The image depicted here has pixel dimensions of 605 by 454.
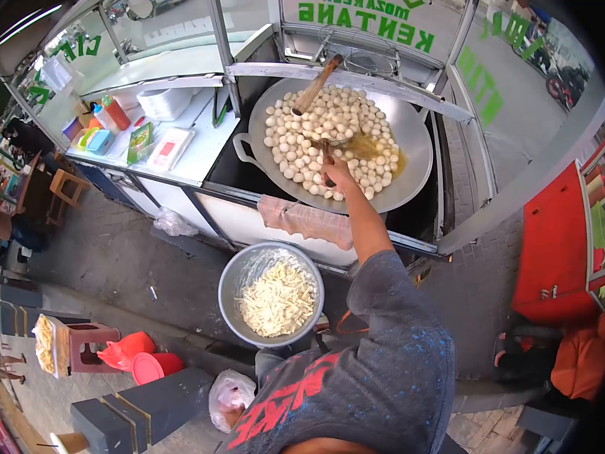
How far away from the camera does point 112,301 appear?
1501 millimetres

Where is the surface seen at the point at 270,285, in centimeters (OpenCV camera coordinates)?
(-14.1, 26.0, 100.8)

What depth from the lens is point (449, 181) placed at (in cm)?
70.3

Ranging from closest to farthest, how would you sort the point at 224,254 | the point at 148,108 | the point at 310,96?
1. the point at 310,96
2. the point at 148,108
3. the point at 224,254

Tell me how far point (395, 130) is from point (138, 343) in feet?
5.450

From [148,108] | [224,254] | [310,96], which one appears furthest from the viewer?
[224,254]

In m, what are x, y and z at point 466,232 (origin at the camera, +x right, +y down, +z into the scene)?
(0.438, 0.013, 0.504)

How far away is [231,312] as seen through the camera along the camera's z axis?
953 millimetres

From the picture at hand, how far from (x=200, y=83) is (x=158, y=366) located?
1323 millimetres

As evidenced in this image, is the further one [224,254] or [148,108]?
[224,254]

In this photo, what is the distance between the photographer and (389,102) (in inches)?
33.83

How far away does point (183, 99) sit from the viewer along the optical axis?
2.512 feet

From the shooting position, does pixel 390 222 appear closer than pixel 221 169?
No

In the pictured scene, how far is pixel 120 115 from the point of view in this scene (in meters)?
0.743

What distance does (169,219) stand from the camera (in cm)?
99.1

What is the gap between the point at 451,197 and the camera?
2.242 ft

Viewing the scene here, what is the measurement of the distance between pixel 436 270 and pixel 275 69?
137.3 centimetres

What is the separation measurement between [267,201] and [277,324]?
0.553 m

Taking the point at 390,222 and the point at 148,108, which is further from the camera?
the point at 390,222

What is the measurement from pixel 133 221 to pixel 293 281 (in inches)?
66.60

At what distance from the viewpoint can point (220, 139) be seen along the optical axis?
76.1 cm

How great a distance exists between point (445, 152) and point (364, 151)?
34.1 centimetres

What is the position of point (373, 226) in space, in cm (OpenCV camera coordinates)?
(13.9, -0.2, 44.1)
